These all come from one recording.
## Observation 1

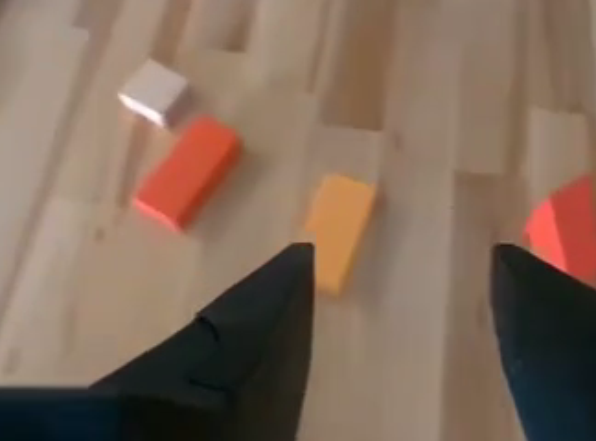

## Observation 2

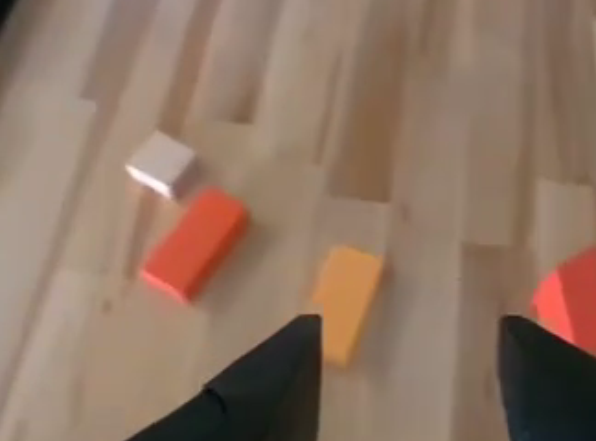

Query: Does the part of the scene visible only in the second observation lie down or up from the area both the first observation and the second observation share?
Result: Up
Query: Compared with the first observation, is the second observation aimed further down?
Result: No
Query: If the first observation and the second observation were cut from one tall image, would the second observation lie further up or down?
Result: Up
